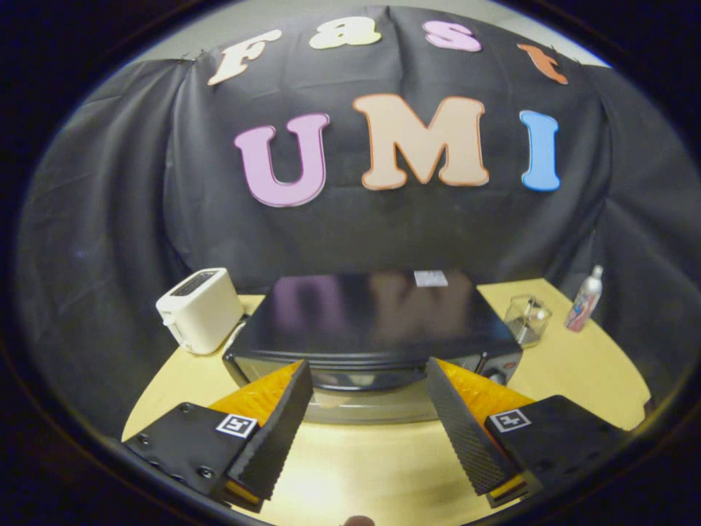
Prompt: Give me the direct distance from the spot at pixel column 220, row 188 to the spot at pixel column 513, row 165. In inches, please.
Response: About 34.4 inches.

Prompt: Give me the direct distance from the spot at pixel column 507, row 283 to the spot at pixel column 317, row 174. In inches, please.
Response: About 27.1 inches.

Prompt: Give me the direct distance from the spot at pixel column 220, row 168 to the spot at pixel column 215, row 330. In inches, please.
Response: About 21.3 inches.

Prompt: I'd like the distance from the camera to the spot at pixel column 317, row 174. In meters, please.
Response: About 0.595 meters.

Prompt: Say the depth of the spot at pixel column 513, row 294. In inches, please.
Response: About 22.9 inches.

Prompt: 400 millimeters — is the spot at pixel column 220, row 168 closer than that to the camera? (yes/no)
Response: No.

